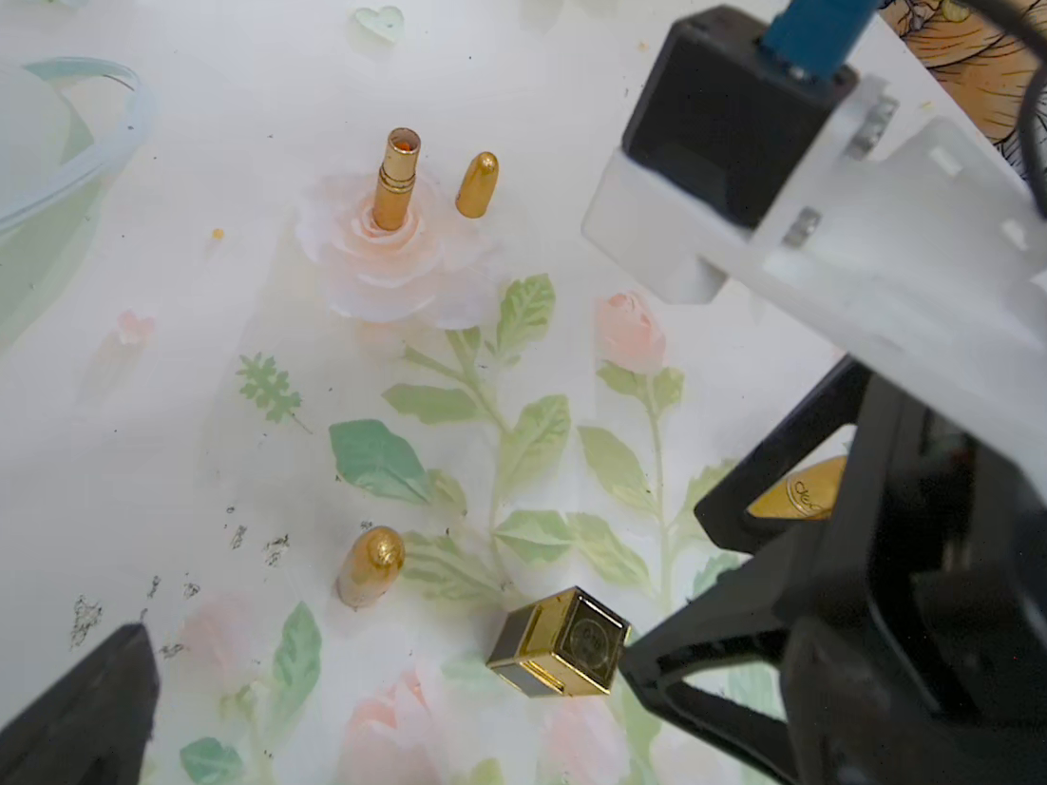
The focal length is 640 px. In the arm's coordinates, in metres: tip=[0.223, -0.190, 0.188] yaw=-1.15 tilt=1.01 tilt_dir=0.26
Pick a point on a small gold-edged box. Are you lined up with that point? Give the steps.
Small gold-edged box: at (563, 638)
Going straight down, the gripper lands at: (359, 684)
Offset right in the image ≈ 0.059 m
Offset up in the image ≈ 0.012 m
Image right, in the arm's axes = (cos(yaw), sin(yaw)) = (cos(-1.15), sin(-1.15)) = (0.408, -0.913)
Image up, in the arm's axes = (-sin(yaw), cos(yaw)) = (0.913, 0.408)
Move = offset right × image right + offset up × image up = 0.059 × (0.408, -0.913) + 0.012 × (0.913, 0.408) = (0.035, -0.049) m
New position = tip + move = (0.223, -0.190) + (0.035, -0.049) = (0.258, -0.239) m
Distance to move = √(0.035² + (-0.049)²) = 0.060 m
Lined up (within 0.02 m)? 0.060 ≥ 0.02, so no
